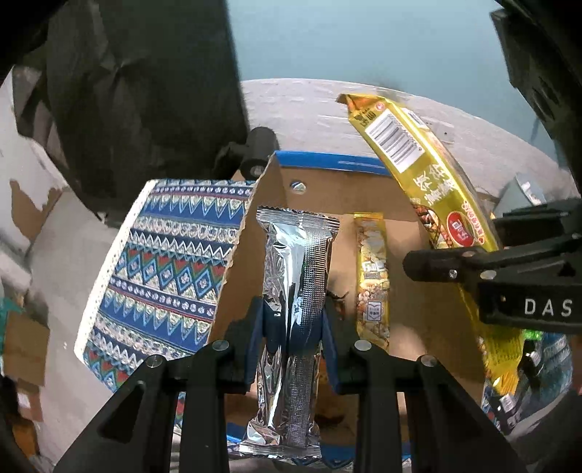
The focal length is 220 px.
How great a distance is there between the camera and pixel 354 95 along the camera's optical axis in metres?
0.108

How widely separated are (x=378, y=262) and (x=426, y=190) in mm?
172

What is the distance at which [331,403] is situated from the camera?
0.654 ft

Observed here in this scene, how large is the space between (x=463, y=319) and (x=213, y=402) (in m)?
0.223

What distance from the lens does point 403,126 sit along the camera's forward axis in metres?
0.095

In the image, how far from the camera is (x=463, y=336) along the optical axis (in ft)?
0.502

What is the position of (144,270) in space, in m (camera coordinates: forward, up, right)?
(0.317, -0.042, -0.244)

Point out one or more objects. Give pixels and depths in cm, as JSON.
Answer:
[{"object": "silver foil snack bar", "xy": [297, 277], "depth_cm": 10.6}, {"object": "open cardboard box", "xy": [411, 233], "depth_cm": 31.1}, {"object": "small gold bar", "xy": [373, 277], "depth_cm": 24.9}, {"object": "blue patterned tablecloth", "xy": [164, 262], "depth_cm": 32.5}]

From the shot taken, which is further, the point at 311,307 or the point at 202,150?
the point at 202,150

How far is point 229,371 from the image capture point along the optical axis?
68 mm

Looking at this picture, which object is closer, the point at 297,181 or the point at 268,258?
the point at 268,258

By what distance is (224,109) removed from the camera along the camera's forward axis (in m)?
0.607

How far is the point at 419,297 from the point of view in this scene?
25.9 cm

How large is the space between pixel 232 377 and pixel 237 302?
0.128 meters

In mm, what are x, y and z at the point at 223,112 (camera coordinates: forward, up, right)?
(610, 431, -213)

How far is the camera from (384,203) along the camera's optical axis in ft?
0.991

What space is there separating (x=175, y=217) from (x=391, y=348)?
0.393m

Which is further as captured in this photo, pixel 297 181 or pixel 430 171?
pixel 297 181
